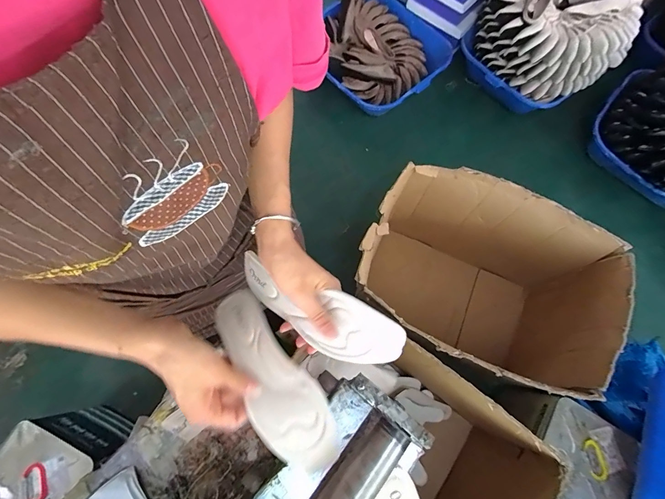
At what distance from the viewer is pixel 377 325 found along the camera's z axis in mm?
338

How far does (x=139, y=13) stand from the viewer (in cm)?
17.1

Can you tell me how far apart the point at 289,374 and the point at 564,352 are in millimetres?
957

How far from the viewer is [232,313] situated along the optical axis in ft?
1.355

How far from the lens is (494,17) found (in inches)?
54.56

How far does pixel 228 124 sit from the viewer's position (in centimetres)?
24.8

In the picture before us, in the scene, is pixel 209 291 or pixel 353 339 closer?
pixel 353 339

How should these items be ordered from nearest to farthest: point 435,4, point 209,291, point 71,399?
1. point 209,291
2. point 71,399
3. point 435,4

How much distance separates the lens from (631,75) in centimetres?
145.5

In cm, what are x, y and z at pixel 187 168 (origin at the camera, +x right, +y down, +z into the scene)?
(-10.7, -5.9, 25.5)

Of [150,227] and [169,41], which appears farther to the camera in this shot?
[150,227]

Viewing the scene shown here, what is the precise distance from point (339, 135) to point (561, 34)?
3.078ft

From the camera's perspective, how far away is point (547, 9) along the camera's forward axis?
4.329 ft

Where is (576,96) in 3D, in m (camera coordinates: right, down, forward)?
(1.297, -0.812, 1.840)

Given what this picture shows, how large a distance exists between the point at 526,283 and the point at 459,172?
0.582m

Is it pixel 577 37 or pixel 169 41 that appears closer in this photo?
pixel 169 41

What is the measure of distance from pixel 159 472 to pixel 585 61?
183.1 cm

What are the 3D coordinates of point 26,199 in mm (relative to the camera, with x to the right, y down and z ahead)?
(-148, -24, 167)

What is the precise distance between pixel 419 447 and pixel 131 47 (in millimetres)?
442

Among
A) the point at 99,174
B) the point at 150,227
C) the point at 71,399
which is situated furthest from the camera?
the point at 71,399

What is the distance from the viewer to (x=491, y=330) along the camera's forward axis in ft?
4.064

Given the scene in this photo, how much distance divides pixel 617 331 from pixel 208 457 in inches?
37.79

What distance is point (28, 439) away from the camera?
34.45 inches
